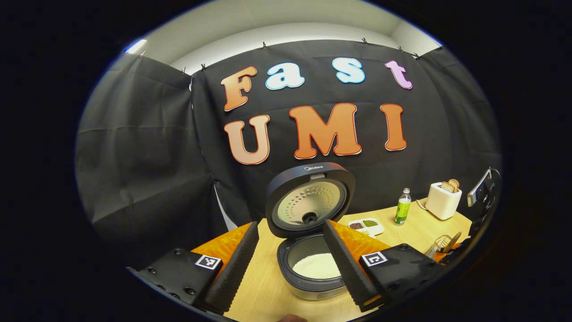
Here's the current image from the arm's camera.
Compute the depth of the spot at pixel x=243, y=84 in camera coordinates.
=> 77.5 centimeters
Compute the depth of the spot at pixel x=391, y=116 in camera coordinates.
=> 60.6 centimeters
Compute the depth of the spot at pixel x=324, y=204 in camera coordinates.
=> 35.4 centimeters
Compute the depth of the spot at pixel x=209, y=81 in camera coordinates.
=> 83.4 centimeters
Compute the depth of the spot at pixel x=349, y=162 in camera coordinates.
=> 71.1 centimeters
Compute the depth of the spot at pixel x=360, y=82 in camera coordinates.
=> 61.5 centimeters
